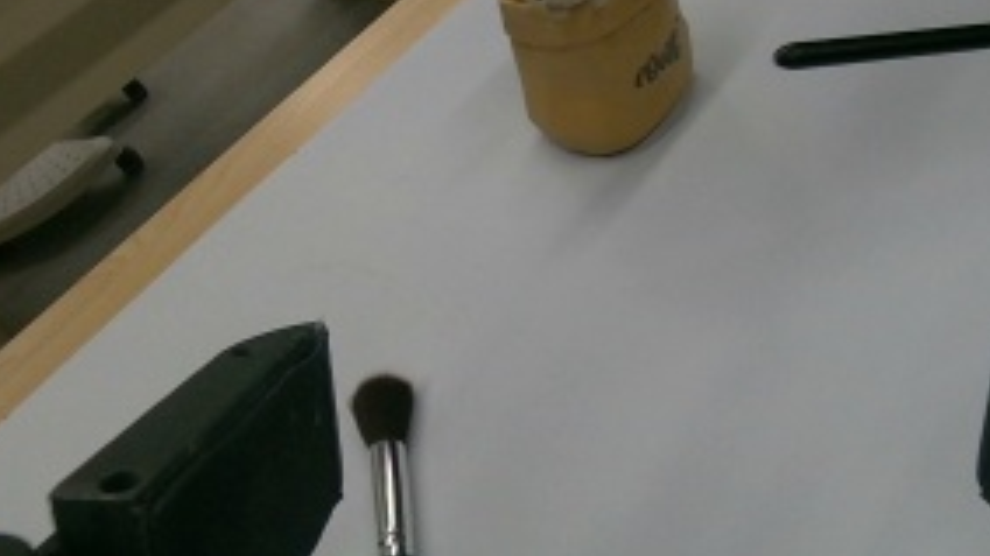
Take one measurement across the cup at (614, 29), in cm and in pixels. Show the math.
Physical size ≈ 7.5 cm
Edges: (514, 54), (680, 13)
Apparent size = sqrt((680 - 514)^2 + (54 - 13)^2) = 171 px
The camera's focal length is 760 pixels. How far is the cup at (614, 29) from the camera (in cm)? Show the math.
Distance = focal length * physical size / apparent size = 760 * 7.5 / 171 = 33.3 cm
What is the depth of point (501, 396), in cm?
29.3
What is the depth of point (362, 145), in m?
0.43
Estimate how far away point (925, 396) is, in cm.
24.2
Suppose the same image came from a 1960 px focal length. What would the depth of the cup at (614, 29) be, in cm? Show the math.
Distance = focal length * physical size / apparent size = 1960 * 7.5 / 171 = 86.0 cm
